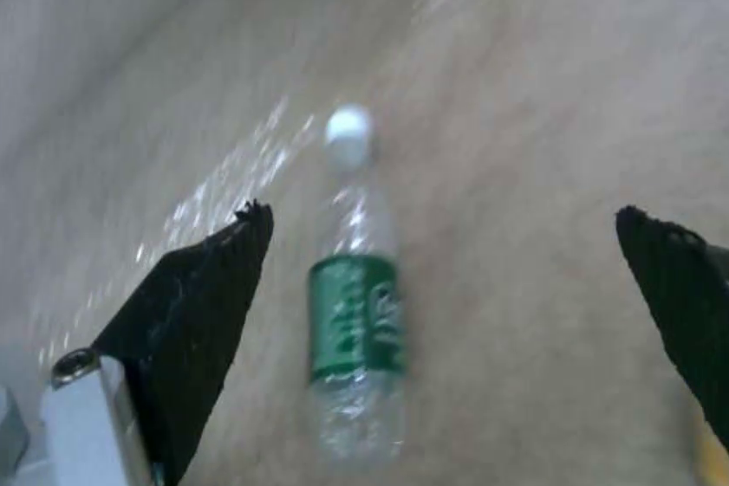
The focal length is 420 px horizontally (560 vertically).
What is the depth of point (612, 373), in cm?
27.7
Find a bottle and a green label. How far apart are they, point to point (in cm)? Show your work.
Bottle: pixel (357, 340), depth ~ 24.0 cm
Green label: pixel (354, 301), depth ~ 24.7 cm
Gap across the image ~ 1.6 cm
Depth gap = 24.7 - 24.0 = 0.7 cm
Distance = sqrt(gap across the image**2 + depth gap**2) = sqrt(1.6**2 + 0.7**2) = 1.7 cm
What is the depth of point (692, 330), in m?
0.095
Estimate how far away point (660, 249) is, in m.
0.105
